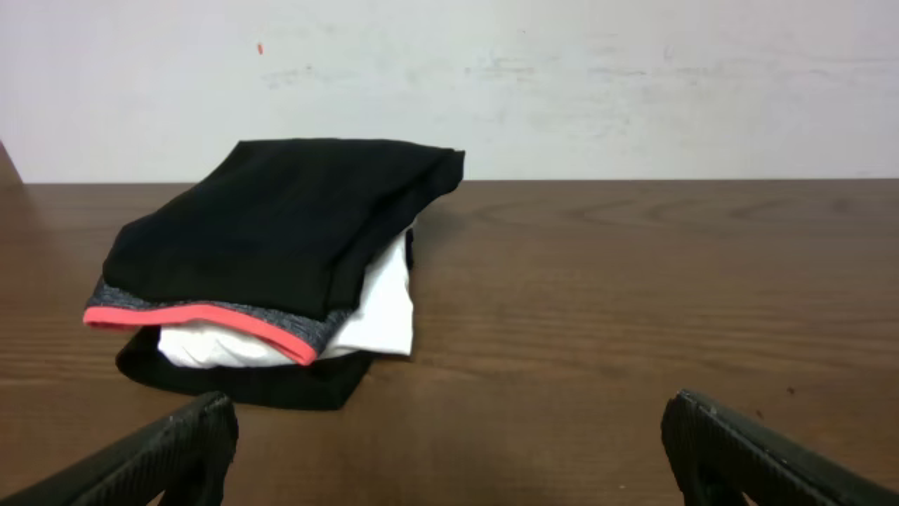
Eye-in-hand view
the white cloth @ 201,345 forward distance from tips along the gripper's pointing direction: 16.5 cm.
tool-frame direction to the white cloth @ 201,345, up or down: Down.
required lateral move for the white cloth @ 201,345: Left.
